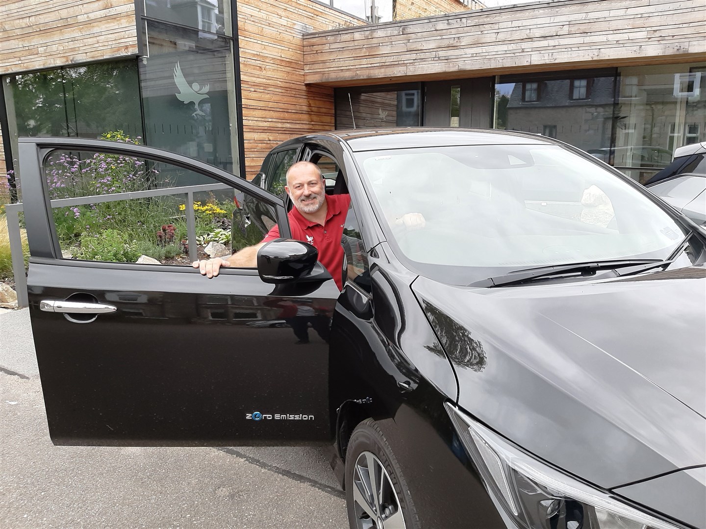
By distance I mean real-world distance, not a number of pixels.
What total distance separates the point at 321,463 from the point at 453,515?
1.61 m

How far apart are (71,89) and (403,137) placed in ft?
33.4

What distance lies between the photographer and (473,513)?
136 cm

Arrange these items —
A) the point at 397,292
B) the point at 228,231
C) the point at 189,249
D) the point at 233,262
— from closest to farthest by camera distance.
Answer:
the point at 397,292 < the point at 233,262 < the point at 189,249 < the point at 228,231

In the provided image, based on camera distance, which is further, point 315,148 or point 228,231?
point 228,231

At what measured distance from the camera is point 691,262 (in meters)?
2.09

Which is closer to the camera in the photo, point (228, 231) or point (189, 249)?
point (189, 249)

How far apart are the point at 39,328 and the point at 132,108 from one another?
884 cm

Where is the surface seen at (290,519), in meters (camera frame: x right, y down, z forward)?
(-0.28, 1.14, 2.46)

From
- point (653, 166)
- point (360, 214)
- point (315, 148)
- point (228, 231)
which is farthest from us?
point (653, 166)

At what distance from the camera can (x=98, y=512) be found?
102 inches

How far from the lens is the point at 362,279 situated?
2.08 metres

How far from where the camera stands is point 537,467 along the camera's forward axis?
1.27 metres

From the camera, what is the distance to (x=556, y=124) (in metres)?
11.3

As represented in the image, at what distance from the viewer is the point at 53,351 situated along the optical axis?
2.28 metres

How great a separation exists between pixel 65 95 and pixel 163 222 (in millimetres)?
4938

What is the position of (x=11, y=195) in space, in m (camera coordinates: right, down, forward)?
(-6.20, -1.26, 10.00)

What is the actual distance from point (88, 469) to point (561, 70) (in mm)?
10860

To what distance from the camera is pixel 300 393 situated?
224 centimetres

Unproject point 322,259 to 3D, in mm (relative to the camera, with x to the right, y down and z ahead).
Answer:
(-156, -26, 2803)

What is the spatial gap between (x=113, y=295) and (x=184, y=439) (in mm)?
682

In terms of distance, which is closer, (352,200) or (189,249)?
(352,200)

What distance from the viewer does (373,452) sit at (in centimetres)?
181
